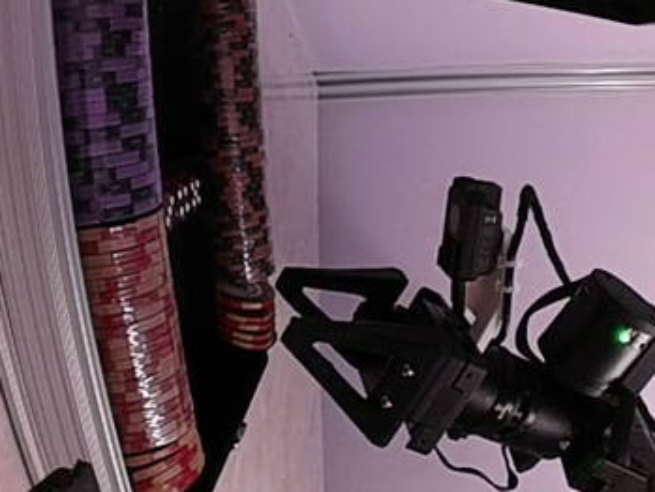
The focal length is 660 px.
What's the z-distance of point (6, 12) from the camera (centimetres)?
Estimated at 13.7 centimetres.

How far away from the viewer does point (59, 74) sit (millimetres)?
Its depth is about 152 millimetres.

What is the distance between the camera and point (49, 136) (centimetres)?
Depth: 14.5 centimetres.

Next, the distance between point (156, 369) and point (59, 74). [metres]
0.084 metres

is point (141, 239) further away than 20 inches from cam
Nope

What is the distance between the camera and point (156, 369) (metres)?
Point (156, 369) sits about 0.181 metres away.

